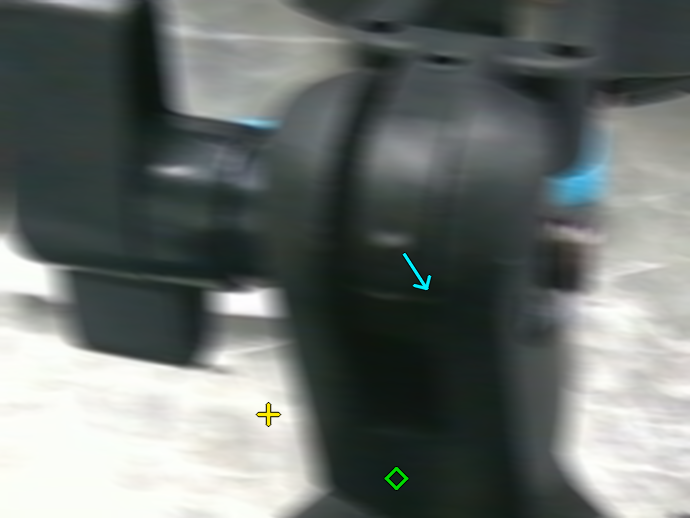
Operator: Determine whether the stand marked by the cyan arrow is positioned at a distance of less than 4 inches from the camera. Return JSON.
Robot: {"answer": true}
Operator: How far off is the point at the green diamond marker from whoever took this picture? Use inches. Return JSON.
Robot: {"answer_in": 3.3}
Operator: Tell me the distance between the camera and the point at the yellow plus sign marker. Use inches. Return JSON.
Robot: {"answer_in": 15.6}
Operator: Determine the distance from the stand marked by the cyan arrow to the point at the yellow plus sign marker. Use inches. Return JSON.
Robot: {"answer_in": 13.1}
